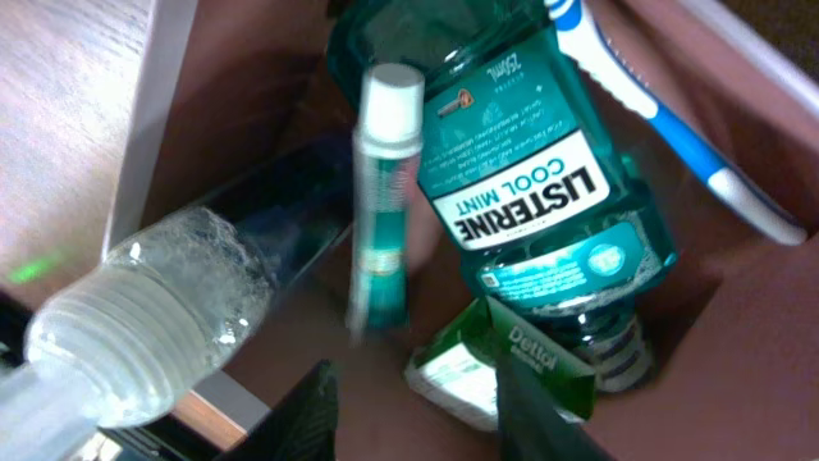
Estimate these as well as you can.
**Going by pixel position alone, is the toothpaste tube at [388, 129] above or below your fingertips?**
In the picture, the toothpaste tube at [388, 129] is above the fingertips.

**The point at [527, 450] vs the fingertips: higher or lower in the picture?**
The point at [527, 450] is lower in the picture.

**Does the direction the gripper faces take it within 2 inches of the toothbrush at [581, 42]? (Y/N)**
N

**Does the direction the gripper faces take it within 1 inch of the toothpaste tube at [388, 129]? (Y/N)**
N

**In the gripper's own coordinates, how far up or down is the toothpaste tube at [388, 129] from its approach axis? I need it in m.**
Move 0.045 meters up.

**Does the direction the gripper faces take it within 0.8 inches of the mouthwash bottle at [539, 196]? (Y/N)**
N

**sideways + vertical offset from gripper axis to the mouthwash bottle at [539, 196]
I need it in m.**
Shift 0.044 meters right and 0.023 meters up.

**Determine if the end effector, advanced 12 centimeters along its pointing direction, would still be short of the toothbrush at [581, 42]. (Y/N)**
N

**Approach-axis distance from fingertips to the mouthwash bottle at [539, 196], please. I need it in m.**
That'd be 0.059 meters.

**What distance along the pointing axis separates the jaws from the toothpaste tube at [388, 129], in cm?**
I'd say 6.1 centimeters.

